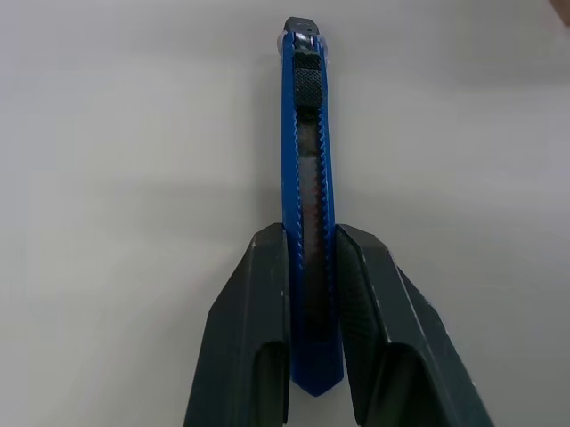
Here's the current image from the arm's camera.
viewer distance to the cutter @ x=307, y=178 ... 9.8 cm
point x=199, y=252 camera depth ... 10.1 cm
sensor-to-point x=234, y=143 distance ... 11.2 cm
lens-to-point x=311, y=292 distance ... 8.6 cm
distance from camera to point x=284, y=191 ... 9.6 cm
